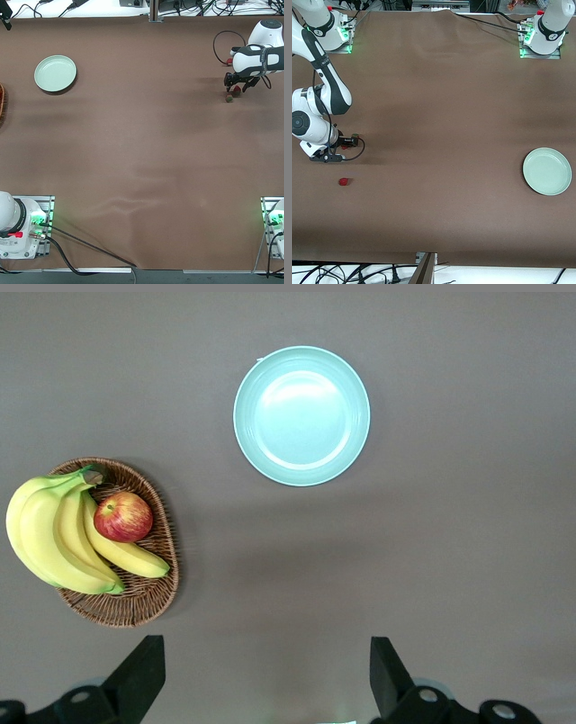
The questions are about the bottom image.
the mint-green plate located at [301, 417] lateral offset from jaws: 2.6 cm to the right
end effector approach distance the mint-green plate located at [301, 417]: 37.4 cm
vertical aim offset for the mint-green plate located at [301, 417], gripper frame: 17.3 cm up
